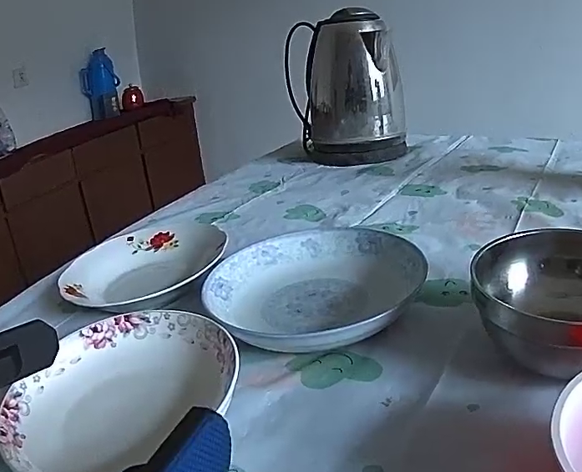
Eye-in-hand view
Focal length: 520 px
**Question:** I wonder if the surface at (129, 379) is further away from the camera than the surface at (18, 265).
**Answer:** No

**Question:** How far is the surface at (52, 133) from where the picture was taken? Use a full sentence.
**Answer:** The range from the camera to the surface at (52, 133) is 244 cm.

**Question:** What is the true 3D distance from the surface at (160, 89) to the surface at (18, 265)? Use a full sentence.
**Answer:** The surface at (160, 89) and the surface at (18, 265) sit about 134 cm from each other.

**Question:** How much more distant from the viewpoint is the surface at (188, 11) than the surface at (507, 405)? Use a full sentence.
**Answer:** How much farther the surface at (188, 11) is than the surface at (507, 405) from the camera: 224 cm.

